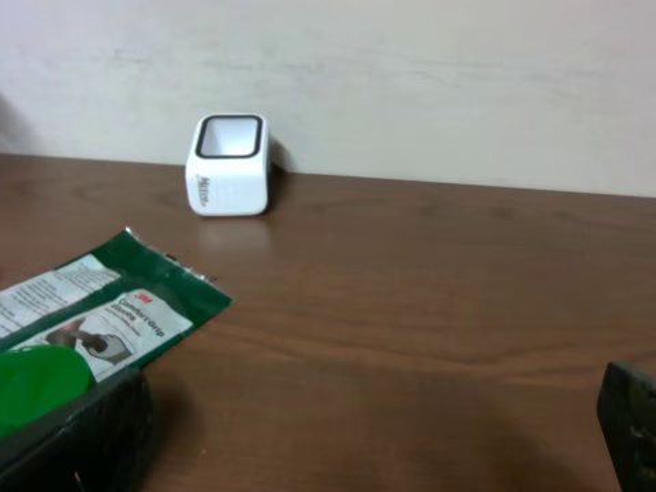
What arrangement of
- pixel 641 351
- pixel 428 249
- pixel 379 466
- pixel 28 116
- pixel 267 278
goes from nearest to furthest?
1. pixel 379 466
2. pixel 641 351
3. pixel 267 278
4. pixel 428 249
5. pixel 28 116

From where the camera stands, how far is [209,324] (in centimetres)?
36.4

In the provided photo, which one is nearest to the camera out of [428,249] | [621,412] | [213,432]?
[621,412]

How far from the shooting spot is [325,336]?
34.6 cm

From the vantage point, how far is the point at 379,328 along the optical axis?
1.151ft

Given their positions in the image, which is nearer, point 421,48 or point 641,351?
point 641,351

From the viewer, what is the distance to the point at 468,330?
0.34 meters

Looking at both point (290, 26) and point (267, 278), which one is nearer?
point (267, 278)

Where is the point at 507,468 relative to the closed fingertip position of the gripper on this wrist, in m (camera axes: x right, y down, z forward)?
(0.095, 0.094, 0.152)

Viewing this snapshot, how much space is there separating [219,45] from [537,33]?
0.38 meters

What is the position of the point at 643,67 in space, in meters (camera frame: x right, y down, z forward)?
(0.357, -0.203, 0.469)

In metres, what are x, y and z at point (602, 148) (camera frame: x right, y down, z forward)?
(0.343, -0.122, 0.523)

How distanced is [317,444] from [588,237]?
37.4 cm

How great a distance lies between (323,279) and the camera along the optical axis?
410 millimetres

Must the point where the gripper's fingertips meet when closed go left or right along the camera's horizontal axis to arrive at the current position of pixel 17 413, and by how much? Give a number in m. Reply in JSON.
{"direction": "left", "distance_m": 0.138}

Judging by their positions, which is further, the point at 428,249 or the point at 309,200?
the point at 309,200

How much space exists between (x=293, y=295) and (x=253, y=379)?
9.5 cm

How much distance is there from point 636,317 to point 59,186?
26.27 inches

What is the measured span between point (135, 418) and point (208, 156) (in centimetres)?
44.3

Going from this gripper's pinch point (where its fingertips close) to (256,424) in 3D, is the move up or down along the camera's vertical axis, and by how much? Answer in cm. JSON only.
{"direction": "down", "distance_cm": 7.7}

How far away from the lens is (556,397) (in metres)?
0.29

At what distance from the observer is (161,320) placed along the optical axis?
35.5cm

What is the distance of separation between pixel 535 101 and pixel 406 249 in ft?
0.83

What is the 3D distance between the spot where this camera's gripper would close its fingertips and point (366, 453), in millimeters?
188

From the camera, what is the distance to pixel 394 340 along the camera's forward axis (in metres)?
0.34

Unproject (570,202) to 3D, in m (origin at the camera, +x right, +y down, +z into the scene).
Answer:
(0.308, -0.055, 0.536)

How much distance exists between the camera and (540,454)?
0.25 meters
